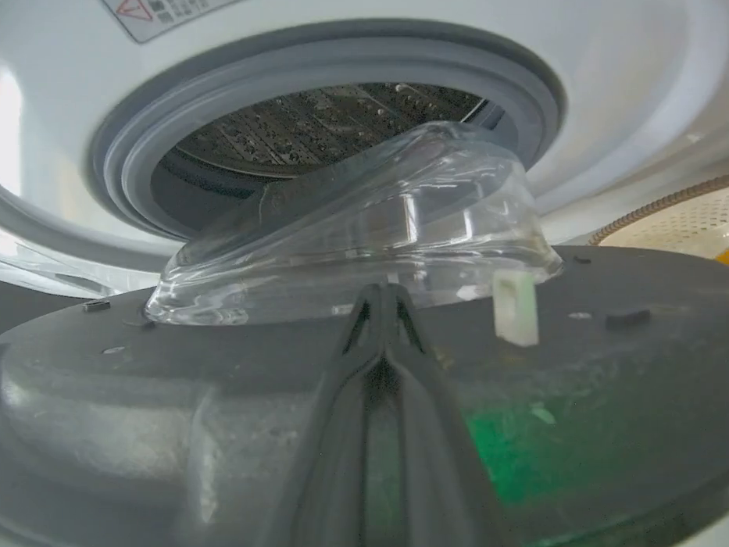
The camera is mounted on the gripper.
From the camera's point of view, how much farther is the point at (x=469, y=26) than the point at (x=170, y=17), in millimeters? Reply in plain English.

Around 33 mm, I think.

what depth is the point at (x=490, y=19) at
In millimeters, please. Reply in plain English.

It's 162 mm away.

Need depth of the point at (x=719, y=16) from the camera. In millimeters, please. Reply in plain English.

It's about 157 mm away.

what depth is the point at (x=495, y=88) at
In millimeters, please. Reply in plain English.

Roughly 208 mm.

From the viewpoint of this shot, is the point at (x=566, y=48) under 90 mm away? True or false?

false

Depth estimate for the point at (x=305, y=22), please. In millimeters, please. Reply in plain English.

About 147 mm from the camera.

